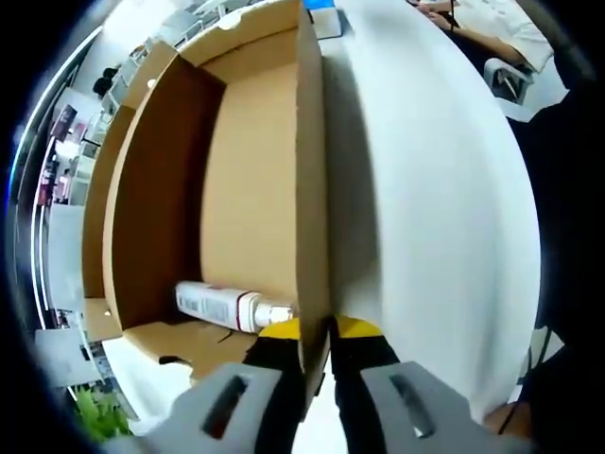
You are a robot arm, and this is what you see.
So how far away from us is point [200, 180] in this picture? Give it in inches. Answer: The depth is 7.6 in.
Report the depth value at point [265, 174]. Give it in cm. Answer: 16.8 cm or so.
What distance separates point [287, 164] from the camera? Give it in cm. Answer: Approximately 16.4 cm.
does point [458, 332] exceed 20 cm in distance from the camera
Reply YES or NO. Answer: NO
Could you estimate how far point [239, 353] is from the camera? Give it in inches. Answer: I'd say 4.1 in.
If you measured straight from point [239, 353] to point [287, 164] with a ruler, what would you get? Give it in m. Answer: 0.150 m
